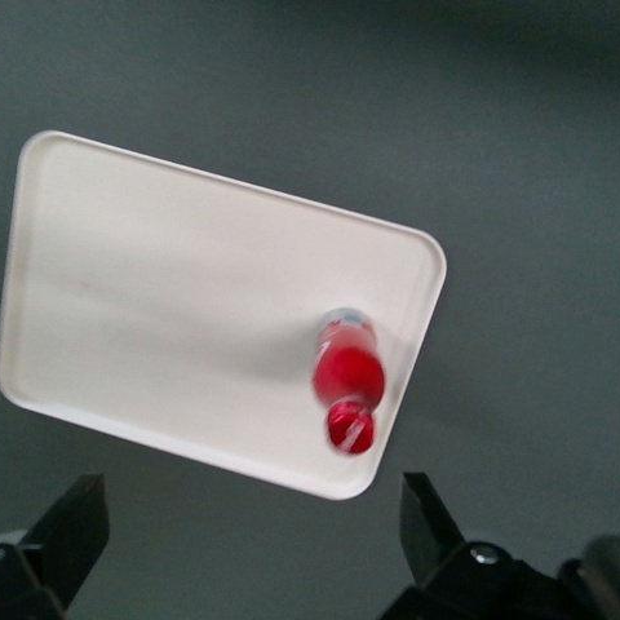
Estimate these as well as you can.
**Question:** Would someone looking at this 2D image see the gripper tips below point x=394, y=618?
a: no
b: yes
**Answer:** a

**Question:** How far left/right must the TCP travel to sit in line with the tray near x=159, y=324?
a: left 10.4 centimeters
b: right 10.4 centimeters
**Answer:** a

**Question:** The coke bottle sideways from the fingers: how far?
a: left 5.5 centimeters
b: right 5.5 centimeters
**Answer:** b

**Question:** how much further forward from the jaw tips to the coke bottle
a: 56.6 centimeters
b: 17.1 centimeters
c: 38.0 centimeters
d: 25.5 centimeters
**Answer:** b

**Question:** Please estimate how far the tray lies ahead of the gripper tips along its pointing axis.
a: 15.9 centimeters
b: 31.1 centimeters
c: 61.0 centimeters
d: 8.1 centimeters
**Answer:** b

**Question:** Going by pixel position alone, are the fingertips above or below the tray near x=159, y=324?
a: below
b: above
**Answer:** a

